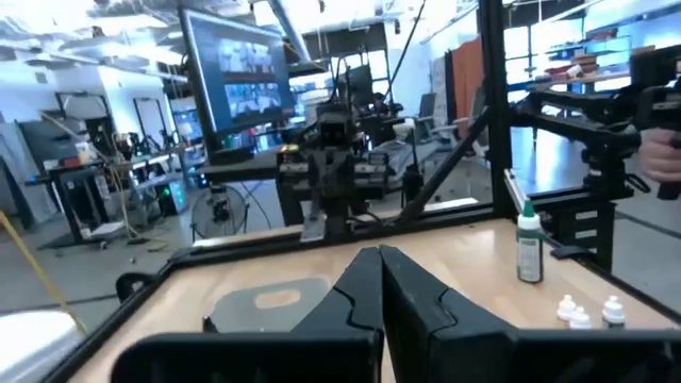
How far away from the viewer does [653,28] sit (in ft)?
13.825

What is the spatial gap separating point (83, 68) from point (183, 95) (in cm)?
134.4

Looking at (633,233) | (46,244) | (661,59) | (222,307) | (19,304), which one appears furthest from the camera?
(46,244)

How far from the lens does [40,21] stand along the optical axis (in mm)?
4313

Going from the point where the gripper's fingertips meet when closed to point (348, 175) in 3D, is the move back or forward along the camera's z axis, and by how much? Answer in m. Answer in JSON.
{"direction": "forward", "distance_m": 0.438}

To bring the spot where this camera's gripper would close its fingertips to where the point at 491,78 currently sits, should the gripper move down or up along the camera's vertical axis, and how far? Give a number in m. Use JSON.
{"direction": "up", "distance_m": 0.248}

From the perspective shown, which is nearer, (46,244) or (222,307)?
(222,307)

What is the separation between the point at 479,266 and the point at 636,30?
560.3 centimetres

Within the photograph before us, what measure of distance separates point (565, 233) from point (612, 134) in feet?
0.723

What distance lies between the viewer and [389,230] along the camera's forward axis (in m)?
0.750

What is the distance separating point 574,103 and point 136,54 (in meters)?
5.763

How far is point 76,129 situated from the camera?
4324 mm

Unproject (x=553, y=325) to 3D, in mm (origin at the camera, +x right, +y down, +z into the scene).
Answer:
(248, 153, 402)

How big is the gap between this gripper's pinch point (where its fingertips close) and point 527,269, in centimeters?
46.0

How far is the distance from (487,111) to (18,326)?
151.8 cm

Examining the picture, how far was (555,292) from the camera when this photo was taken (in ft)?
1.517

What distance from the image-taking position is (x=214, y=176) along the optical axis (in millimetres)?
1273

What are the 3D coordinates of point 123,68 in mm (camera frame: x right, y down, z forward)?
(-3236, -1870, 5041)

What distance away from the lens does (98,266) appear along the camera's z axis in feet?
10.981

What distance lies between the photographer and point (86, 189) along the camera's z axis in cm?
414.1

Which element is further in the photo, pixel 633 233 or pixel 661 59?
pixel 633 233

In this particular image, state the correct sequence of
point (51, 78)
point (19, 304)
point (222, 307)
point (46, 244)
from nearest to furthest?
1. point (222, 307)
2. point (19, 304)
3. point (46, 244)
4. point (51, 78)

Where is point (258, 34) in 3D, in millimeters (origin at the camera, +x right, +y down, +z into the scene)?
(-377, -711, 1517)

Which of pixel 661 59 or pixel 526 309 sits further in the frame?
pixel 661 59

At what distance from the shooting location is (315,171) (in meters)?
0.545

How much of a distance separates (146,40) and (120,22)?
352mm

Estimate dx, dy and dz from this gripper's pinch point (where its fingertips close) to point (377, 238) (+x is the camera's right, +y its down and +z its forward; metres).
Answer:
(0.063, 0.075, 0.634)
